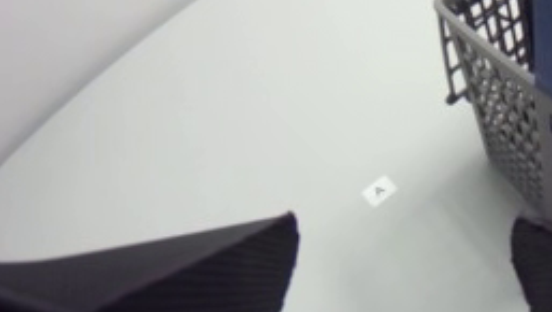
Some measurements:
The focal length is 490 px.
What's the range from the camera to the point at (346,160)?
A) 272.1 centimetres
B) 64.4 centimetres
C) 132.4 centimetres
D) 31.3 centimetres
D
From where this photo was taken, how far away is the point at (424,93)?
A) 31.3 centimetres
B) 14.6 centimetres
A
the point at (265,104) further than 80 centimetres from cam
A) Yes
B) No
B
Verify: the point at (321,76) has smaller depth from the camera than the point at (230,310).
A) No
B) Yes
A
